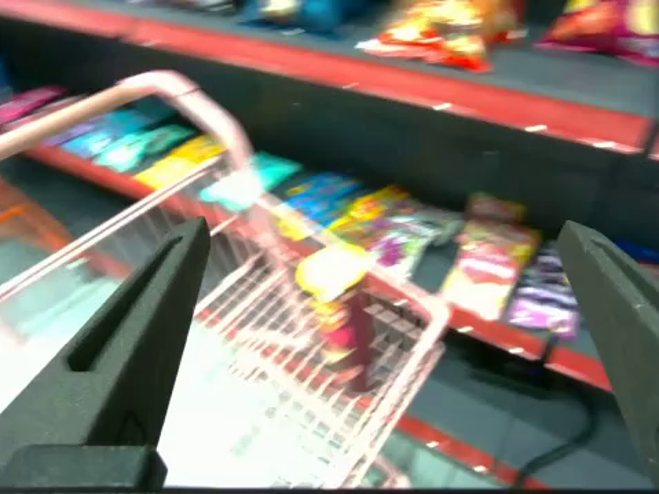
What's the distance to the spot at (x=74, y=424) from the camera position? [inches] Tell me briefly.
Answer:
That's 2.7 inches.
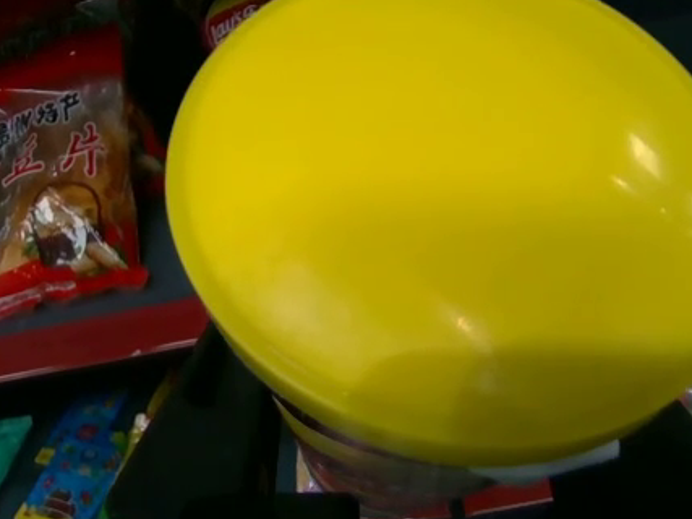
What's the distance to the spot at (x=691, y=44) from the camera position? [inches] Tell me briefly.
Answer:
That's 19.6 inches.
